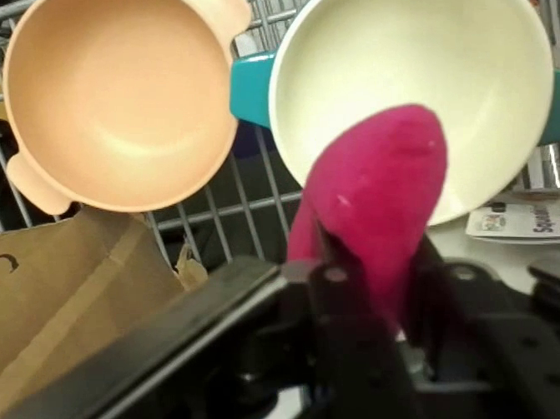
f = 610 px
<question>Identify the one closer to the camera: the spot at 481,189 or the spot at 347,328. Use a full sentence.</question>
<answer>Weighing the spot at 481,189 against the spot at 347,328 for camera distance, the nearer is the spot at 347,328.</answer>
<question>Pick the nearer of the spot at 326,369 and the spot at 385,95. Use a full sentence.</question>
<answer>Comparing how far the spot at 326,369 and the spot at 385,95 are from the camera, the nearer is the spot at 326,369.</answer>
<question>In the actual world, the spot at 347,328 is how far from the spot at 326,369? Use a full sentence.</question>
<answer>The distance from the spot at 347,328 to the spot at 326,369 is 1.0 cm.</answer>
